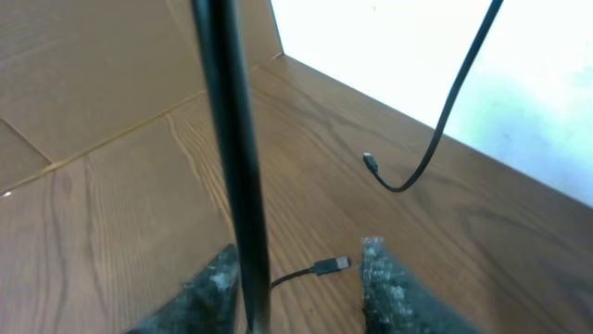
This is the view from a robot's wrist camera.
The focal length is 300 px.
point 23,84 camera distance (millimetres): 562
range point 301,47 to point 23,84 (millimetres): 562
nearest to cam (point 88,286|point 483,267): point 483,267
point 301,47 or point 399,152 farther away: point 301,47
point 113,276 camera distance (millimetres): 420
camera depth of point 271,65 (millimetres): 773
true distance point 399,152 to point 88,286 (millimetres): 492
